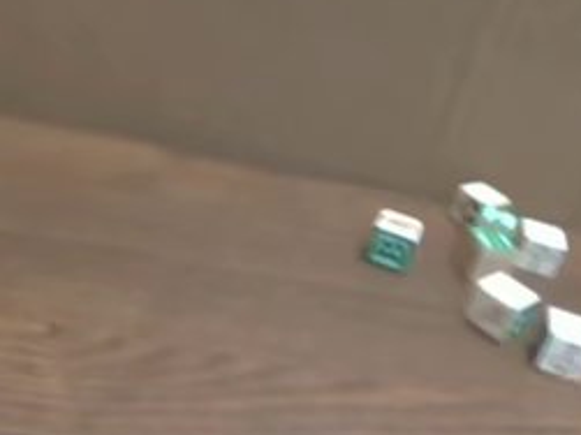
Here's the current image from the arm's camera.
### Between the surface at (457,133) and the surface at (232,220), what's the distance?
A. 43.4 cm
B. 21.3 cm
B. 21.3 cm

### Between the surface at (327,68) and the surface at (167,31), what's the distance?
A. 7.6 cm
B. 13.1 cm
B. 13.1 cm

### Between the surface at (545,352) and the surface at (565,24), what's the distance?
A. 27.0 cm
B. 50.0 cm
A. 27.0 cm

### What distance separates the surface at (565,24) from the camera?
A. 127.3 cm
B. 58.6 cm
B. 58.6 cm

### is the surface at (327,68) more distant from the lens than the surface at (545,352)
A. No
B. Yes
B. Yes

